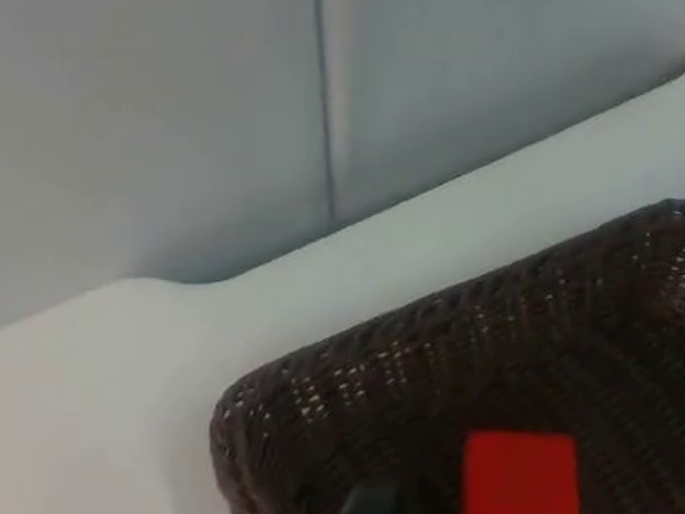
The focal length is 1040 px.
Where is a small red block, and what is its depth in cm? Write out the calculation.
Location: (521, 482)
Edges: (463, 499), (579, 499)
Size in the image = 579 − 463 = 116 px
Real size ≈ 5.1 cm
Depth = focal length × real size / size in the image = 1040 × 5.1 / 116 = 45.7 cm
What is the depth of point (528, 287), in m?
0.52
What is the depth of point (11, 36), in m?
0.42
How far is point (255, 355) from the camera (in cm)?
56.5
